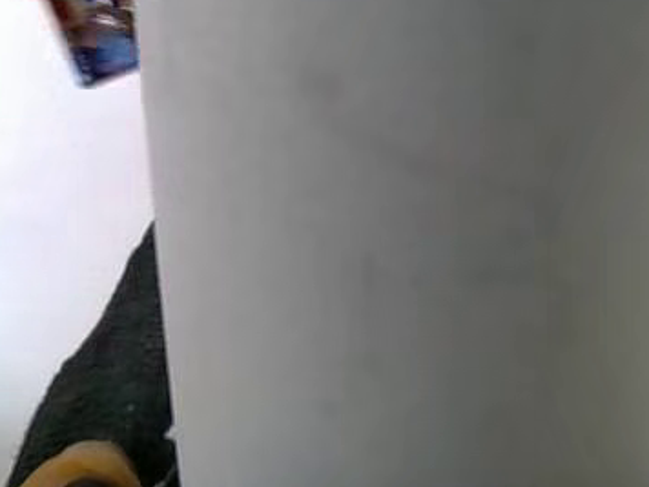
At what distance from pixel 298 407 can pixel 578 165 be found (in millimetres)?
28

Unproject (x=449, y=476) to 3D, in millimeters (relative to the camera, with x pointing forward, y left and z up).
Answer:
(59, -10, -18)

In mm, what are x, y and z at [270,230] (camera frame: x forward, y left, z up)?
(53, 4, 1)

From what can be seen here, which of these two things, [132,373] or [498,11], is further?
[132,373]

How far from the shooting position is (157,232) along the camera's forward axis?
0.06 metres

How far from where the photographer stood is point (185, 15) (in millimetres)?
50

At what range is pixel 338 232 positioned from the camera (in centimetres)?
5.1

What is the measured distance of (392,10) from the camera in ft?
0.14

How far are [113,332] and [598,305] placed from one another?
1.71 inches

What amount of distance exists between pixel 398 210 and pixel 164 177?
21 mm

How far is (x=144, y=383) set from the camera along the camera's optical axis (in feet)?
0.22

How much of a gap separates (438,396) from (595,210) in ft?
0.06

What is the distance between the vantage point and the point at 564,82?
4.5 centimetres

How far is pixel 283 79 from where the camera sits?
4.7 centimetres

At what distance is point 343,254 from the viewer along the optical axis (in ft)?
0.17

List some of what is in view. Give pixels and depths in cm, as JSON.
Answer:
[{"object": "leg", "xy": [484, 170], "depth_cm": 4.7}]

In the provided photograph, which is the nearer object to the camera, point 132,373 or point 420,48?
point 420,48
